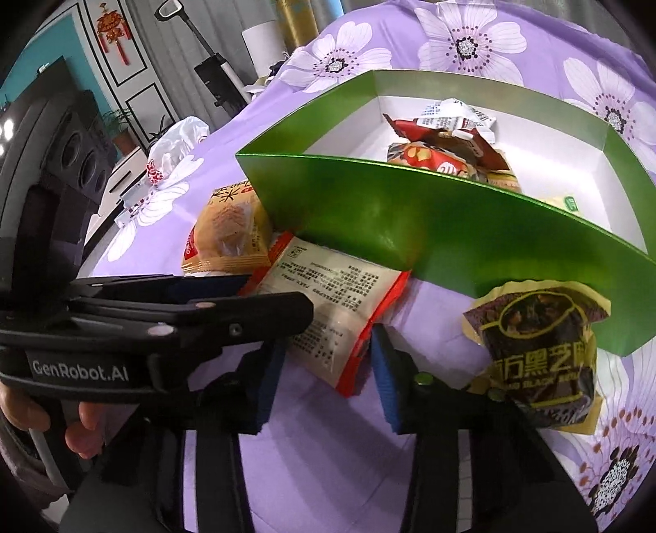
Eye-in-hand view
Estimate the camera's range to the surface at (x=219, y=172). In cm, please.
27.0 cm
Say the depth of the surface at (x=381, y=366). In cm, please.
8.9 cm
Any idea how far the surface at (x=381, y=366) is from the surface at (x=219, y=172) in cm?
28.2 cm
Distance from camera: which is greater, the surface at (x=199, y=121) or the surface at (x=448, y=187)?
the surface at (x=199, y=121)
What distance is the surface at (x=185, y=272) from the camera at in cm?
17.5 cm
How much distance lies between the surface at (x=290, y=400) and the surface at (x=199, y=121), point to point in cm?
78.1 cm
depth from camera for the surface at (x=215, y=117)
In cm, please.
148.0 cm
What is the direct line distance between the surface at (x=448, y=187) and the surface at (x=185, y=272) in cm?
18.5 cm
